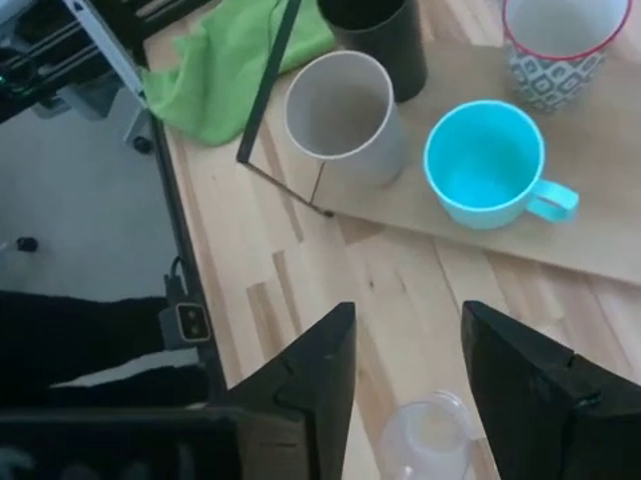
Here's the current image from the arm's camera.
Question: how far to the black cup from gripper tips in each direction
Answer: left 0.2 in, up 3.6 in, forward 10.1 in

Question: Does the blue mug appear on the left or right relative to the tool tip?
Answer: right

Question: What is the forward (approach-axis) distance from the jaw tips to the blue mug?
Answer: 11.6 in

